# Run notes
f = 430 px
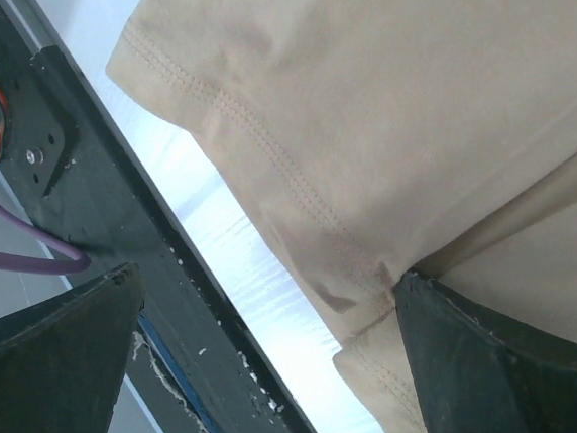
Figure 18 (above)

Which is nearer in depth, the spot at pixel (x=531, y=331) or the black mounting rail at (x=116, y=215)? the spot at pixel (x=531, y=331)
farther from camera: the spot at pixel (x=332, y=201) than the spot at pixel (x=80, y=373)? yes
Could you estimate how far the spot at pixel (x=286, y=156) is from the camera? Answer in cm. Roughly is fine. ~16 cm
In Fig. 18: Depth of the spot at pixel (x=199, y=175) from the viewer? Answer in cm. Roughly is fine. ~20 cm
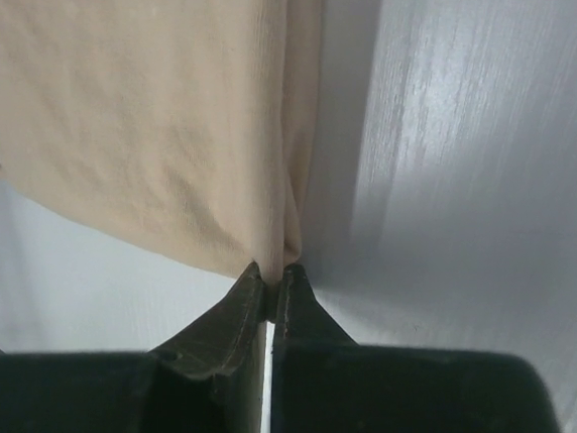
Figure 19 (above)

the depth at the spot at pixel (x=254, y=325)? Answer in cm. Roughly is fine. ~10 cm
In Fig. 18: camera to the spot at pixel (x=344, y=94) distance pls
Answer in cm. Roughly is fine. ~14 cm
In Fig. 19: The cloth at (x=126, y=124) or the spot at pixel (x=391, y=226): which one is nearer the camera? the spot at pixel (x=391, y=226)
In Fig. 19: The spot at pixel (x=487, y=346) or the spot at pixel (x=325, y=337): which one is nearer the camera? the spot at pixel (x=325, y=337)
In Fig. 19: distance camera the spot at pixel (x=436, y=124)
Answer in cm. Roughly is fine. ~10 cm
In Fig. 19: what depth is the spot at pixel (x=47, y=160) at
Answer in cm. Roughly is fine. ~21 cm
